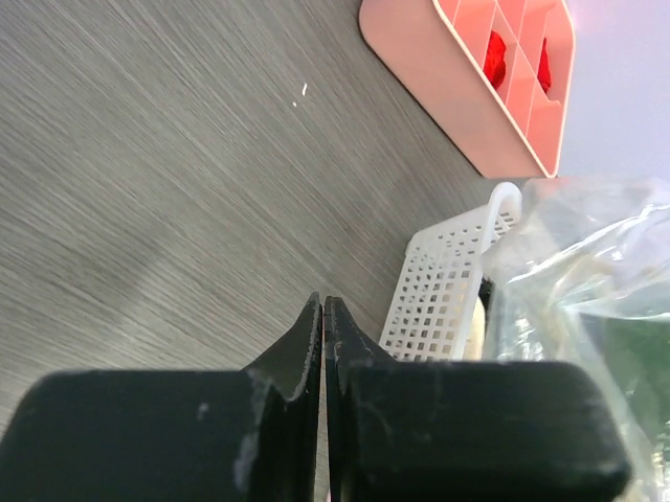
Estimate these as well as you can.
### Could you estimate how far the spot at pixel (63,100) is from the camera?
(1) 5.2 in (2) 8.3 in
2

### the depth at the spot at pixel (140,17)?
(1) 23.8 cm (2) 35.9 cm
1

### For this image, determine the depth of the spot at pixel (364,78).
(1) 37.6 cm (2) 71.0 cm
1

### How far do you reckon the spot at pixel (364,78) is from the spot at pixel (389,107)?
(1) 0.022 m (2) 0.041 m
2

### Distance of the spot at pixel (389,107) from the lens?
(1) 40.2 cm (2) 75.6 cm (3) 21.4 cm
1

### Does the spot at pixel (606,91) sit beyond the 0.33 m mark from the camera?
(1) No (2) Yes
2

